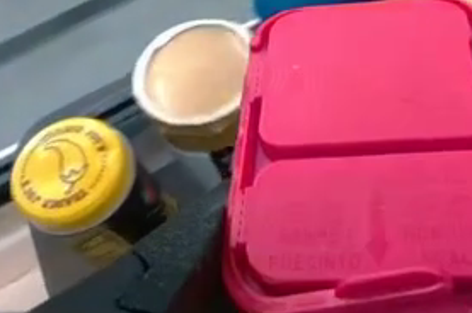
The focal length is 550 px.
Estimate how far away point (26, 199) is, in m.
0.224
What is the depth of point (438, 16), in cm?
10.7
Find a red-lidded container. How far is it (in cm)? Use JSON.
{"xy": [389, 254], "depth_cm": 7.6}
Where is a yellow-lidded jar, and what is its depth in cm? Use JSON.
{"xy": [89, 199], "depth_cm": 22.2}
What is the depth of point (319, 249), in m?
0.078
